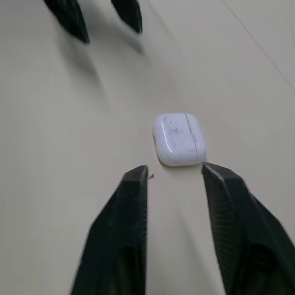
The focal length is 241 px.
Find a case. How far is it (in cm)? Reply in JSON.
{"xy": [179, 139], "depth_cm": 19.7}
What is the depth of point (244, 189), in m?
0.071
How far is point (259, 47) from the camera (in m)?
0.342
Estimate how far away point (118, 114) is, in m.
0.221
